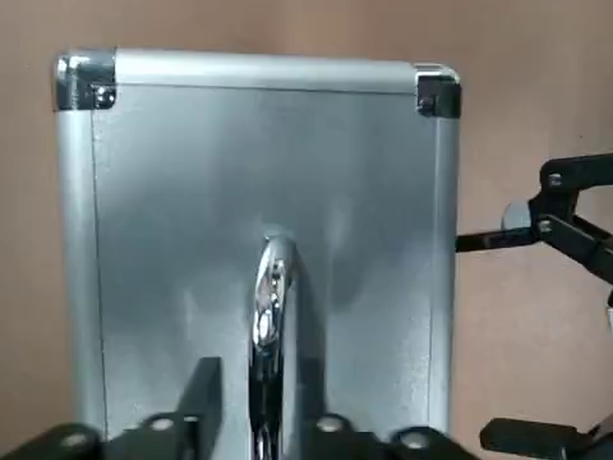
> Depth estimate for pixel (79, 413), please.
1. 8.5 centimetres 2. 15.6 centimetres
2
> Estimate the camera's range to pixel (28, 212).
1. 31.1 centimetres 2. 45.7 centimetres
1
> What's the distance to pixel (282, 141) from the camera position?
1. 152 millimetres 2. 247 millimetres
1
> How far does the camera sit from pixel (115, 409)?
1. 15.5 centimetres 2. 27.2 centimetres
1
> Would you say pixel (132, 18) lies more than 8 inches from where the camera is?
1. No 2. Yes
2
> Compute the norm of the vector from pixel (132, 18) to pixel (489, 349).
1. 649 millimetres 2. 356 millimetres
2
